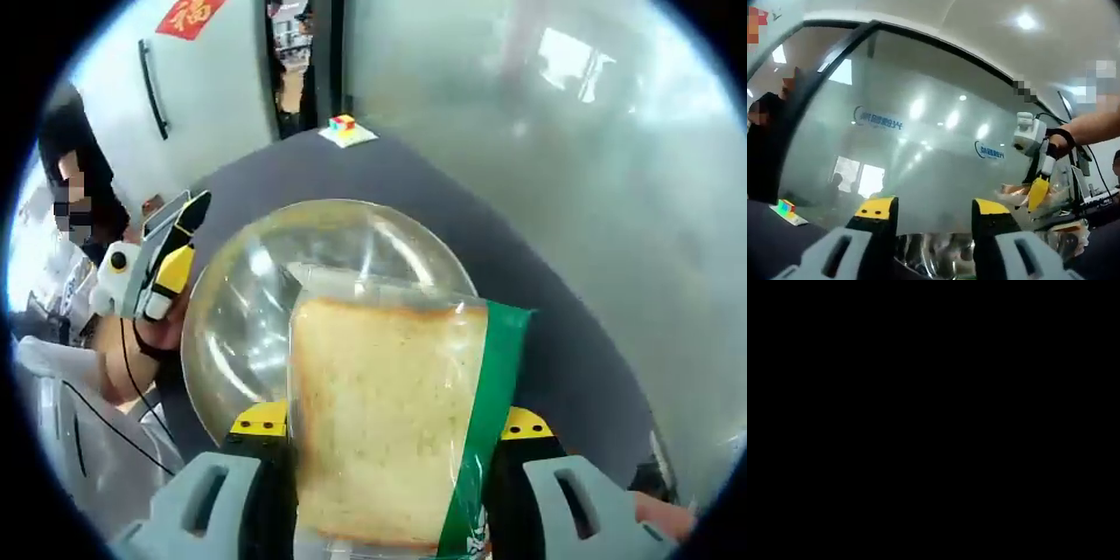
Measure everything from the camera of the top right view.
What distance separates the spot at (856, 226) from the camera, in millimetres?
Approx. 63 mm
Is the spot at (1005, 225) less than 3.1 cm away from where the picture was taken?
No
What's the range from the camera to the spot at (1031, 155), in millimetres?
Approx. 260 mm
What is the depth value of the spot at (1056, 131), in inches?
Approx. 8.6 in
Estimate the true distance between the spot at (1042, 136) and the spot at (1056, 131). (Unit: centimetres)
Approx. 4.3 cm
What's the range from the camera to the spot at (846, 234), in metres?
Approx. 0.054 m
